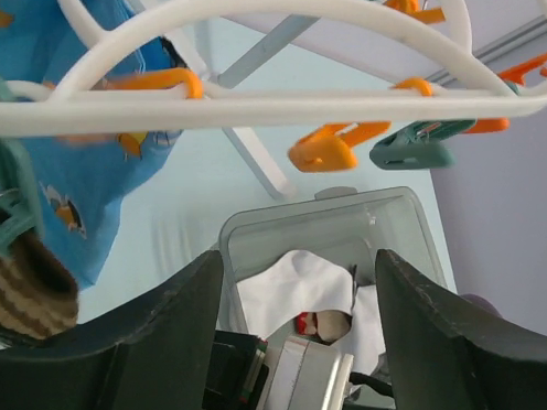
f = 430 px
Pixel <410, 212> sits 74 cm from the camera.
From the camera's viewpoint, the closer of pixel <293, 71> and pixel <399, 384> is pixel <399, 384>.
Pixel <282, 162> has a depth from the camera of 68 cm.
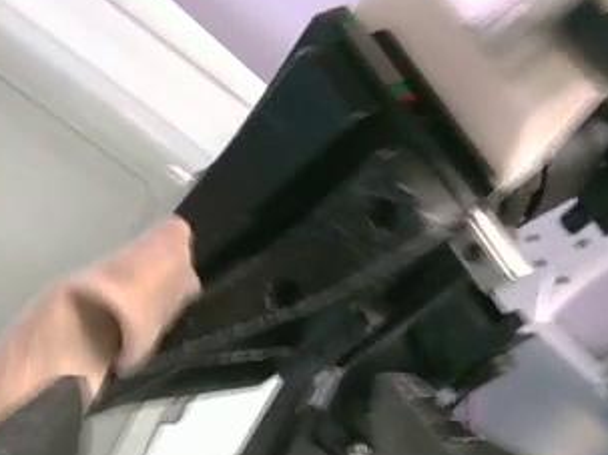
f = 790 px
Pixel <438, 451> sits 12 cm from the camera.
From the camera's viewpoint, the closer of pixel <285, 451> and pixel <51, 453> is pixel <51, 453>.
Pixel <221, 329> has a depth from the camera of 20 cm.
